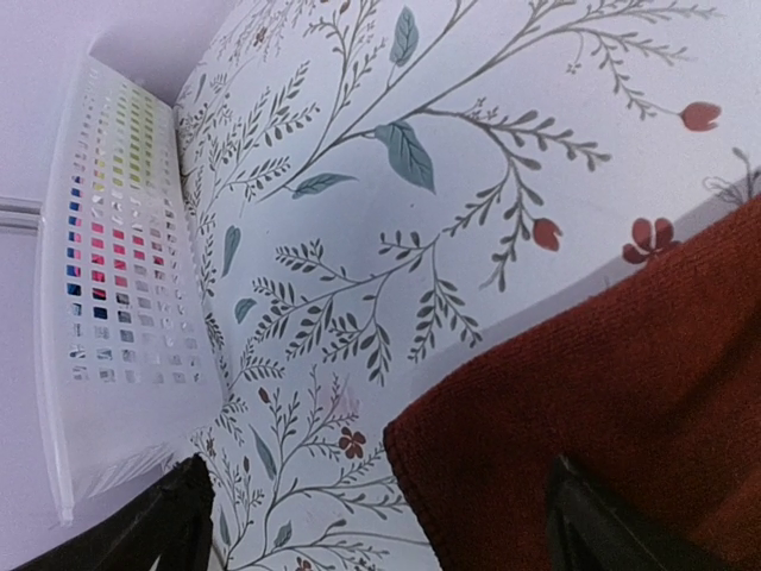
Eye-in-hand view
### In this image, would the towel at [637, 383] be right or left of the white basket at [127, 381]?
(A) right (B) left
A

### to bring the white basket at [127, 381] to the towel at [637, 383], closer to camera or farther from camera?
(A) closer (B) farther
A

